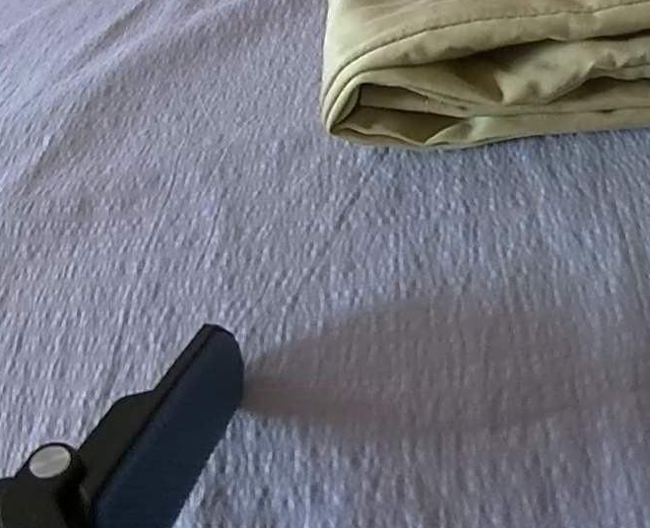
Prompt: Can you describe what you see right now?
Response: A folded yellowish-green cloth item lies on a crinkled pale purple-grey fabric, with a dark gripper finger reaching in from the lower left.

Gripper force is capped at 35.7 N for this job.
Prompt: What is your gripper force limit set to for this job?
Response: 35.7 N

Prompt: What is the distance between the camera and pixel (141,304)?
Response: Around 0.142 meters.

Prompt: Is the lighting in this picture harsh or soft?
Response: Soft and fairly dim

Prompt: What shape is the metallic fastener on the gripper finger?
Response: Round, like a disc

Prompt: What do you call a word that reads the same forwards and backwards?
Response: It is called a palindrome.

